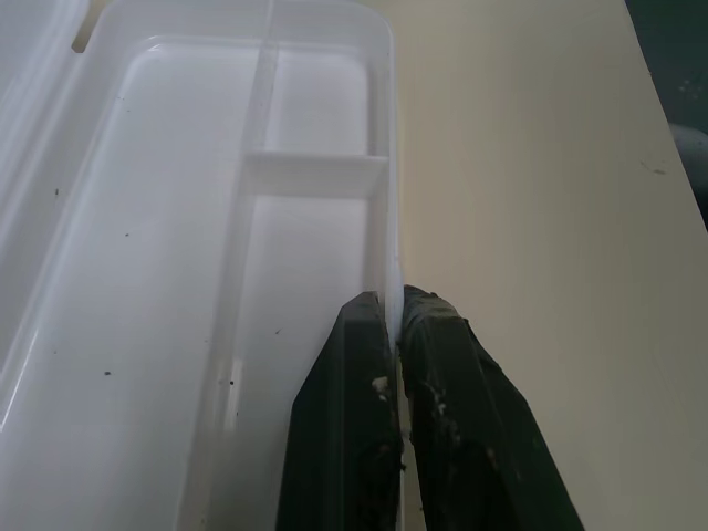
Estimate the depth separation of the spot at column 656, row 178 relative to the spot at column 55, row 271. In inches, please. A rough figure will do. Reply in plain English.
About 1 in further away.
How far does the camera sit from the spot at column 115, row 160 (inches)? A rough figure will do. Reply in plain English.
Estimated at 5 in.
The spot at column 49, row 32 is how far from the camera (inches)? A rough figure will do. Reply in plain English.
Roughly 5 in from the viewpoint.
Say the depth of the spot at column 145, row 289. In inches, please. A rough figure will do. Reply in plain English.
Looks like 4 in.
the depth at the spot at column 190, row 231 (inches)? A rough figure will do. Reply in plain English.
About 5 in from the camera.
